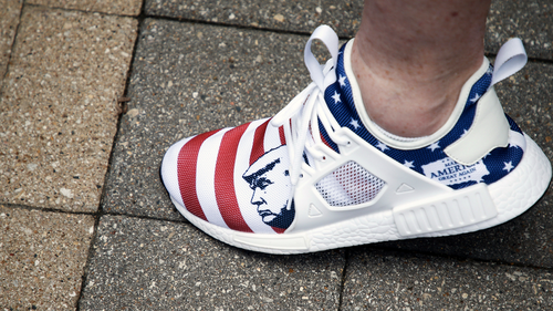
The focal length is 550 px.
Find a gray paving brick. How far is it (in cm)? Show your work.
Location: (201, 271)
Endpoints: (91, 262), (338, 284)
Size in pixels = √((338 - 91)² + (284 - 262)²) = 248 px
Real size ≈ 19.5 cm
Distance from the camera = focal length × real size / size in pixels = 550 × 19.5 / 248 = 43.2 cm
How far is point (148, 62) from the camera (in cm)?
49.7
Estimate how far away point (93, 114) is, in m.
0.48
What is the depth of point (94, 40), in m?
0.51
